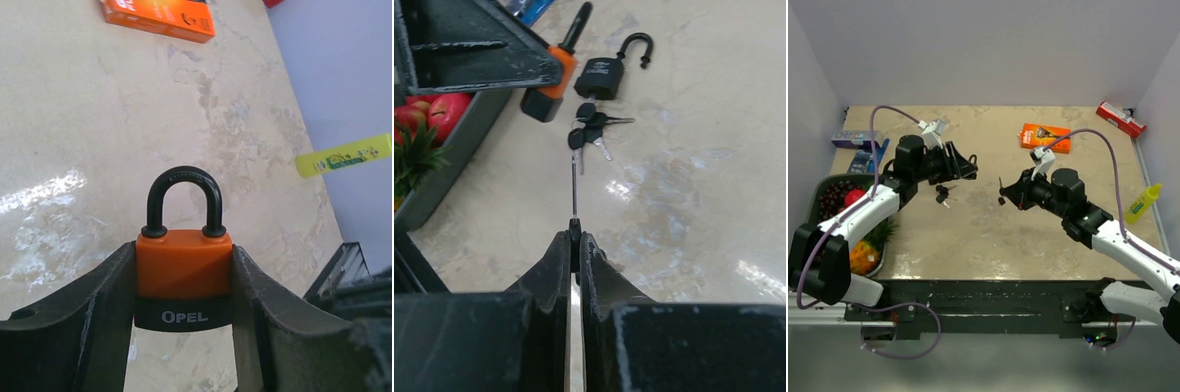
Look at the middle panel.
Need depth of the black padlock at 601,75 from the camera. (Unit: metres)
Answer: 0.411m
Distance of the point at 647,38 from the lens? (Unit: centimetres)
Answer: 42.5cm
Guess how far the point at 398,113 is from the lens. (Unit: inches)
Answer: 18.0in
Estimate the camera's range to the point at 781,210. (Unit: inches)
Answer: 11.8in
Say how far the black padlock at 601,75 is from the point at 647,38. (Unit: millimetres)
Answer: 82mm
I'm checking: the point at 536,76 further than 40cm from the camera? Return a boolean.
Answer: False
